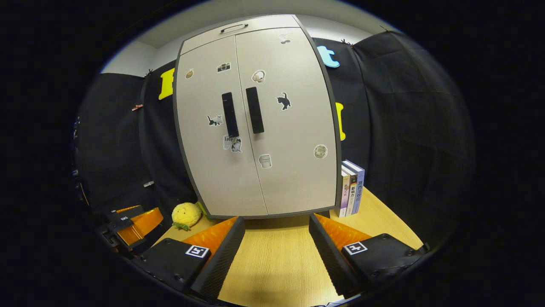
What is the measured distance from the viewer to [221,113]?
0.372 m

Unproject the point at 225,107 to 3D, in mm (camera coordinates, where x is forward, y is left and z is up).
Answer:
(343, 133, 156)

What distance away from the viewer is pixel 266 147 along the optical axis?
392 millimetres

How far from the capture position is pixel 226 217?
1.546 ft

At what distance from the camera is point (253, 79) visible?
337 millimetres

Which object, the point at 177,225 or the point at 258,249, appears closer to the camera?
the point at 258,249

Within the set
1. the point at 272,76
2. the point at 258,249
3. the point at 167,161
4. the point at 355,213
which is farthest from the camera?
the point at 167,161

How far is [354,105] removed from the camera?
817 millimetres

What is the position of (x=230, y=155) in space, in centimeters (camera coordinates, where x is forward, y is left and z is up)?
(40.7, 13.1, 0.4)

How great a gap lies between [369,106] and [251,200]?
3.661 ft

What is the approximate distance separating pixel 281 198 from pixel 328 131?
0.283 metres

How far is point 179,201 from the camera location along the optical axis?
790 mm

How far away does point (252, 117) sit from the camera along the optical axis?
0.353 m

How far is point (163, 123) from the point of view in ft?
2.175

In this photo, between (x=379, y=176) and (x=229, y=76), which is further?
(x=379, y=176)

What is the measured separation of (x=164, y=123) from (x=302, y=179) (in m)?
0.913

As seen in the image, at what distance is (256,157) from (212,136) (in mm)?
159
